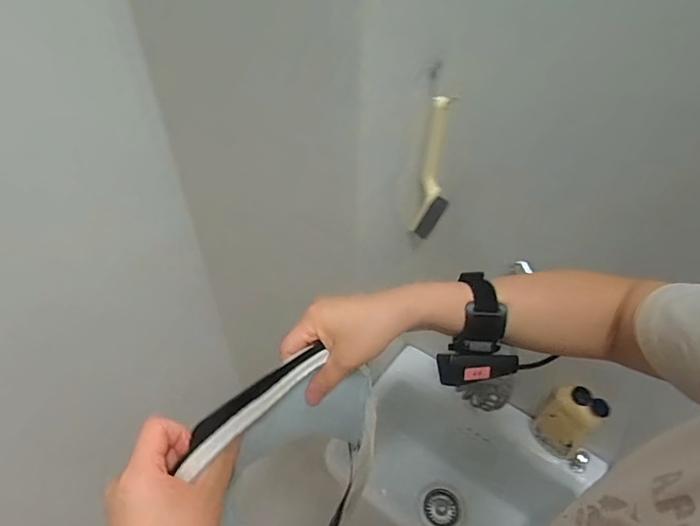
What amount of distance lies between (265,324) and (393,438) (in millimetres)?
397

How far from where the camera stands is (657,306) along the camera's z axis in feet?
1.145

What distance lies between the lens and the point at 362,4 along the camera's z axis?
523 millimetres

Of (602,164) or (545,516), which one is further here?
(545,516)

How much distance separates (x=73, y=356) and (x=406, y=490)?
79.3 cm

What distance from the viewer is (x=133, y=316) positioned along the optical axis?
1.063 metres

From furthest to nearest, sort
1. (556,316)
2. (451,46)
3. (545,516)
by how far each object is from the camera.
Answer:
(545,516), (451,46), (556,316)

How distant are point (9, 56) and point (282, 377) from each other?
0.689m

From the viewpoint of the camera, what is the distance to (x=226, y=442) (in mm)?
339

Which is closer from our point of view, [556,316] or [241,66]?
[556,316]

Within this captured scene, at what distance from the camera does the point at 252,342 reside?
115.3 centimetres

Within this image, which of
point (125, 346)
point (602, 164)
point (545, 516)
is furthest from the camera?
point (125, 346)

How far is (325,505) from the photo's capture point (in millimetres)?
1173

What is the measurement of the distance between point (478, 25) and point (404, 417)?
2.836ft

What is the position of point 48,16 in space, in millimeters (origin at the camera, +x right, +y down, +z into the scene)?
(-429, -351, 682)

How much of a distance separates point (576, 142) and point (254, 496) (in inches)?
39.71

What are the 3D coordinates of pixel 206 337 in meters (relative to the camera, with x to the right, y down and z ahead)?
(-0.339, 0.175, 1.130)

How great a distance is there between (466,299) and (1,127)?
2.709ft

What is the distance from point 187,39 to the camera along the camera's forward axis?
2.341 ft

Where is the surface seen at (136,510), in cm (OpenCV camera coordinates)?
(-13.5, 15.6, 30.3)

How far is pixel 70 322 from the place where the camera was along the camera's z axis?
103.8 centimetres

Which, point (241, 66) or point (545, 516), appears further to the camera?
point (545, 516)

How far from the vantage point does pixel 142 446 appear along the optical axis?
0.322 m
